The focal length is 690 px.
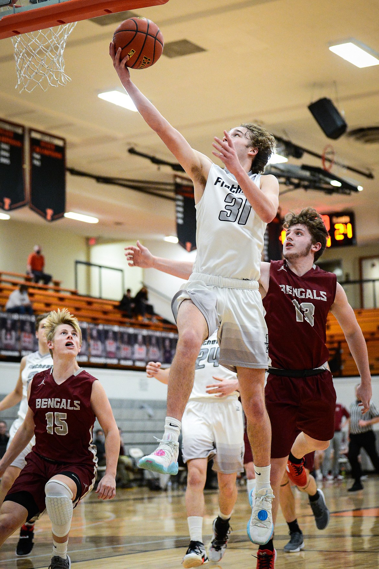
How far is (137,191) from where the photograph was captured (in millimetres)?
18266

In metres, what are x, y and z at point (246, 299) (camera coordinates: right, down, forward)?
(0.31, 0.08, 3.78)

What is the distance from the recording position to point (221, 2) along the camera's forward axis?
9164mm

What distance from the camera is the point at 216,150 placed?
3580 mm

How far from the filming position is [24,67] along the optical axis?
6.18m

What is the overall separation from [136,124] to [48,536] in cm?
887

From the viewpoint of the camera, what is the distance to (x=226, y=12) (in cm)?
941

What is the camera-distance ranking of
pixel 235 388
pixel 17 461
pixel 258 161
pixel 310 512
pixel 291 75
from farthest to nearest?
pixel 291 75 → pixel 310 512 → pixel 17 461 → pixel 235 388 → pixel 258 161

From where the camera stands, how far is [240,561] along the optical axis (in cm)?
521

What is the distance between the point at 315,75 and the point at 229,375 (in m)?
7.29

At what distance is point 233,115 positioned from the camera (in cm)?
1338

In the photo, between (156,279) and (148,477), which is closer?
(148,477)

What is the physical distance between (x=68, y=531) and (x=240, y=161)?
240 centimetres

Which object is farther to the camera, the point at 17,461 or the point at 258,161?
the point at 17,461

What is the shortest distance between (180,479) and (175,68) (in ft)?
28.1

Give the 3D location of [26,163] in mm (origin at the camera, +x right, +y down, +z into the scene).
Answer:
(-3774, -2787, 15891)

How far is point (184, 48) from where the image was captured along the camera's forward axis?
34.3 feet

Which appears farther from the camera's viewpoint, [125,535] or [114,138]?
[114,138]

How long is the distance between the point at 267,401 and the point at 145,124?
9.89 meters

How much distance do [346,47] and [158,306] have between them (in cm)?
1419

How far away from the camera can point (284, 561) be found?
502 centimetres

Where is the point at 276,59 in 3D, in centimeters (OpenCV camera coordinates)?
(136, -355, 1082)

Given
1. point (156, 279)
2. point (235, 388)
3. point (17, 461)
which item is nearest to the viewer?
point (235, 388)
